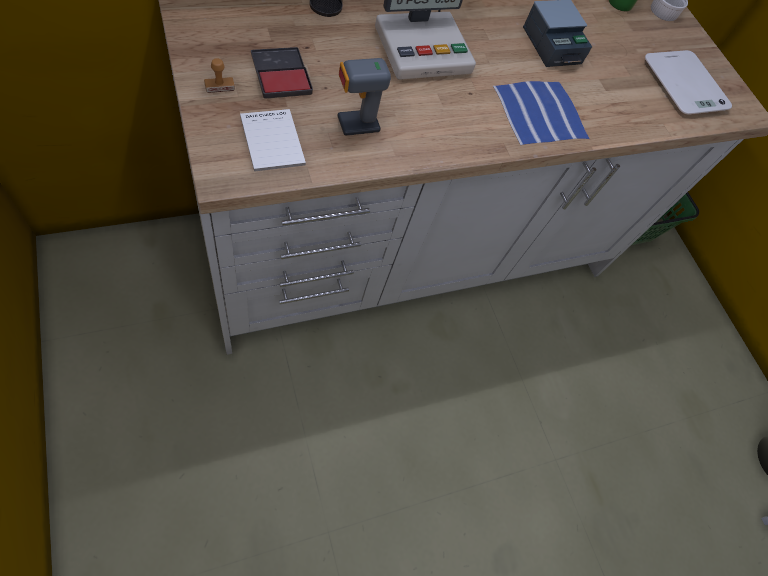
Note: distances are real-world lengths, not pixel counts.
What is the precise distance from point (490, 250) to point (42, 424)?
145.1 centimetres

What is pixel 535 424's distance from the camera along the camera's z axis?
1.948 metres

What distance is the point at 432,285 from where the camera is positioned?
1877mm

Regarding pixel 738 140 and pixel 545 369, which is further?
pixel 545 369

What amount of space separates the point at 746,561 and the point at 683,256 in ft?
3.939

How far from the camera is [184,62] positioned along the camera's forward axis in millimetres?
1221

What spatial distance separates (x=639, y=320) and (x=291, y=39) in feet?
5.585

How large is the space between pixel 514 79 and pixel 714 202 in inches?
54.21

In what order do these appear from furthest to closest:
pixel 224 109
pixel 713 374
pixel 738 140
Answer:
pixel 713 374 > pixel 738 140 > pixel 224 109

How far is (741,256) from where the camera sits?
221.7cm

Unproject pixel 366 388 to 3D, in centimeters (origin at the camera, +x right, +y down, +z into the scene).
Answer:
(-6.0, 34.2, 190.0)

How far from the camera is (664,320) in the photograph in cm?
225.6

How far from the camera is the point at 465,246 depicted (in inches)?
66.64

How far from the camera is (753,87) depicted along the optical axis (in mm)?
2046

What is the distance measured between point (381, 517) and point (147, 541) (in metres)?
0.676

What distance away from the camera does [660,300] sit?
2299 millimetres

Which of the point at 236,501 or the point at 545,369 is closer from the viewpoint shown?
the point at 236,501

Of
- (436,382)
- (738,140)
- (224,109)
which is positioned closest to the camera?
(224,109)

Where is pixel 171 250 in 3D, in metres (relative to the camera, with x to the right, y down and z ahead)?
(-0.766, -0.135, 2.010)

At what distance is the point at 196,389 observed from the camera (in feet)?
5.895

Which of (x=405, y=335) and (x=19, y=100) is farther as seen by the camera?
(x=405, y=335)

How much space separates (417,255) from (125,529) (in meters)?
1.140

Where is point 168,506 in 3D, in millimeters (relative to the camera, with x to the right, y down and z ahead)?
(-629, 637, 1627)
